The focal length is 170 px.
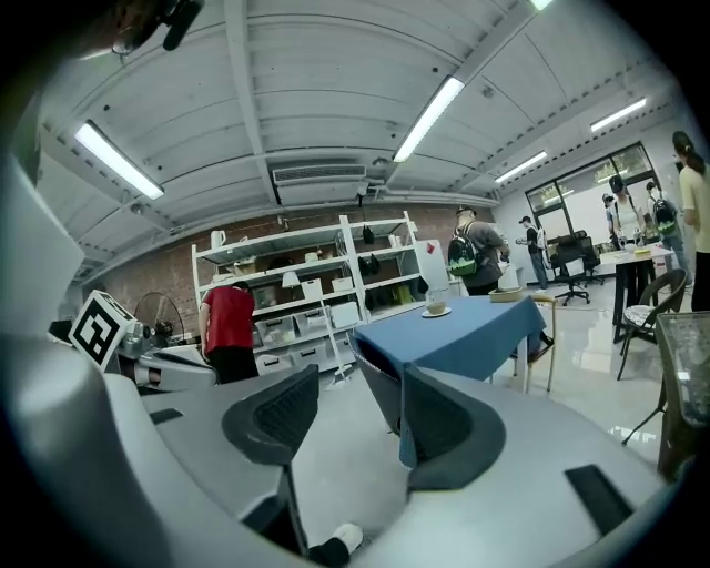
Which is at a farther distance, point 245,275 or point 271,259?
point 271,259

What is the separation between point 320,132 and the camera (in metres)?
1.56

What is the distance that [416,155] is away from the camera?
2.26 meters

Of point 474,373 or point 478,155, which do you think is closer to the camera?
point 474,373

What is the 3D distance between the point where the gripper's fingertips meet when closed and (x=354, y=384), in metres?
1.85

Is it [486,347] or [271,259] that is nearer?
[486,347]

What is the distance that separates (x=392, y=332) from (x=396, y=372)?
0.895ft

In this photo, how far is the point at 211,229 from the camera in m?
2.18

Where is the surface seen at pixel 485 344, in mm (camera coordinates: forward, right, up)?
(494, 450, -204)

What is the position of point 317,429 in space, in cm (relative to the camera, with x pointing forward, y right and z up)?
(108.0, -32.5, -114.4)

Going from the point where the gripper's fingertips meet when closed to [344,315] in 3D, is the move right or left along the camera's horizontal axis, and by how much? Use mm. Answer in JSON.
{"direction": "left", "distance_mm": 156}

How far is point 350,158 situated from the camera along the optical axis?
2096 mm

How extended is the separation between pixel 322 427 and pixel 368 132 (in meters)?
3.19

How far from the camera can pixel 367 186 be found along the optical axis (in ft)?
8.08

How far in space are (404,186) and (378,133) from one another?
5.257ft

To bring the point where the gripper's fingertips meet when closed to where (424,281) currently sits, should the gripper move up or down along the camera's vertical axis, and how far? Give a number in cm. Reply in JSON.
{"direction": "up", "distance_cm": 13.4}

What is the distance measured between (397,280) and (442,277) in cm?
83.8

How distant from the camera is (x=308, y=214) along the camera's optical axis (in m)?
2.63

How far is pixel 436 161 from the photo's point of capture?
2.44 m

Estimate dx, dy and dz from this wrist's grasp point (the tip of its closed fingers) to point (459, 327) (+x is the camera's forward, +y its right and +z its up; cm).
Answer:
(45.8, 38.8, -10.1)

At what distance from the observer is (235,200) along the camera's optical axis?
2.22 metres

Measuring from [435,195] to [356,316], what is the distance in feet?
9.51

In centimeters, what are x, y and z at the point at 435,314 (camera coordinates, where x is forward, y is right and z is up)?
(80.6, 39.3, -14.1)

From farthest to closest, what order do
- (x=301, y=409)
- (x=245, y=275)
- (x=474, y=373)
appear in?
1. (x=245, y=275)
2. (x=474, y=373)
3. (x=301, y=409)

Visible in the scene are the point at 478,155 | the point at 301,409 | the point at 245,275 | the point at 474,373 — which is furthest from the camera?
the point at 478,155

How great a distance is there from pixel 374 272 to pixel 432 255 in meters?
1.05

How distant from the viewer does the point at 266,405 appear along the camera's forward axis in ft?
0.19
